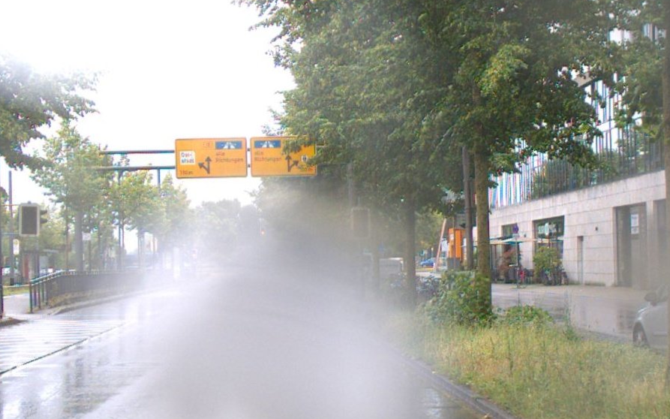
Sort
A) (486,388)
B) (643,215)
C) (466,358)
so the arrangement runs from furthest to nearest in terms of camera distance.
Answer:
(643,215), (466,358), (486,388)

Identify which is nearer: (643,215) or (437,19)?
(437,19)

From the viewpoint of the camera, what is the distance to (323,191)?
2442 inches

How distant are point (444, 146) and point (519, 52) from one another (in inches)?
195

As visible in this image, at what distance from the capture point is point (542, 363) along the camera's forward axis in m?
14.0

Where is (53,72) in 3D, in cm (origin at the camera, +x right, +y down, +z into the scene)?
(-651, -302, 2834)

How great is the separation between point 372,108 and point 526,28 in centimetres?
479

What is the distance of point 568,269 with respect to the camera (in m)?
66.8

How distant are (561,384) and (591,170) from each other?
28.9ft

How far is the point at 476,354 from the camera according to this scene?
16135 millimetres

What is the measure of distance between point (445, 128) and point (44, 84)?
1026 centimetres

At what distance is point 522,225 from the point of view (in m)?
78.2

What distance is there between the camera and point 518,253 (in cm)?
7723

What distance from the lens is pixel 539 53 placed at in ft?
66.1

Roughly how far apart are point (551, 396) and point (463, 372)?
14.1 feet

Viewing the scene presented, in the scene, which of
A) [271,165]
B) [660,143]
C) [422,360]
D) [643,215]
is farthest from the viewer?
[271,165]

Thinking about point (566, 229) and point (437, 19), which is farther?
point (566, 229)

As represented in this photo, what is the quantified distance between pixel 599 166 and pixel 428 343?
406cm

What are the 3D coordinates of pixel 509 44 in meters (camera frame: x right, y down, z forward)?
(2.84, -2.55, 19.68)

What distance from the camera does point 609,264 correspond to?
192 ft

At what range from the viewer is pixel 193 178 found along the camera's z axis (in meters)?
55.2

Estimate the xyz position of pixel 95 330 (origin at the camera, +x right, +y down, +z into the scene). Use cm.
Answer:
(-621, 299, 3159)

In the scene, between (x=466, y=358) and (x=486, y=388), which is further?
(x=466, y=358)
